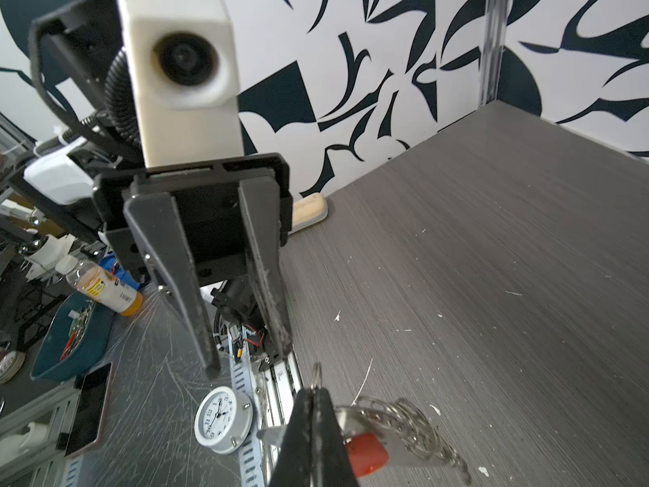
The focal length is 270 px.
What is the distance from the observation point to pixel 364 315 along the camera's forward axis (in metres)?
0.506

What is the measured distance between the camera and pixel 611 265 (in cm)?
43.2

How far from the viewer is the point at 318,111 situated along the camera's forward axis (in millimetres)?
676

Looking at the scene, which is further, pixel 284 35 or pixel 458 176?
pixel 458 176

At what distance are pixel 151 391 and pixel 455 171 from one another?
2.643ft

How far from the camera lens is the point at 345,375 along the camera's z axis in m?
0.454

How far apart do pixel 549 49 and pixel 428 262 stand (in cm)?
51.2

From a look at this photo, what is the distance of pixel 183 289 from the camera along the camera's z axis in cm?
11.2

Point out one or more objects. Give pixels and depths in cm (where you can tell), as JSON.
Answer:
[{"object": "wooden block", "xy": [310, 212], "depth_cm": 67.6}, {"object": "red key", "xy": [365, 453]}]

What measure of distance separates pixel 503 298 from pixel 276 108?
58.1 centimetres

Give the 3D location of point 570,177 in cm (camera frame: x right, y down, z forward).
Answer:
(46.9, -11.8, 54.5)

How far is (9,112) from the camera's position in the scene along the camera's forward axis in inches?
18.55

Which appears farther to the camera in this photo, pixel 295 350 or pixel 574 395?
pixel 295 350

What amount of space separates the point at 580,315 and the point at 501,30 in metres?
0.640

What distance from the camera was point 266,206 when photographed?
0.456 feet

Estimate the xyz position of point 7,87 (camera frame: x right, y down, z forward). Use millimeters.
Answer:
(-555, -258, 452)

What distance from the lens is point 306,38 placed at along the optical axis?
572 millimetres

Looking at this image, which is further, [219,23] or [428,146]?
[428,146]
